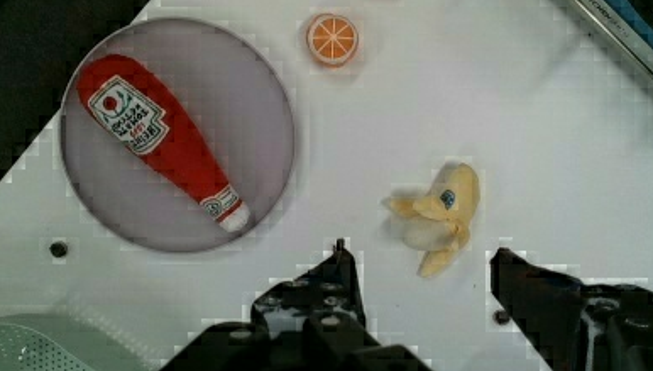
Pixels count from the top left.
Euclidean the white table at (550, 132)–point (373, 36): 8.7 inches
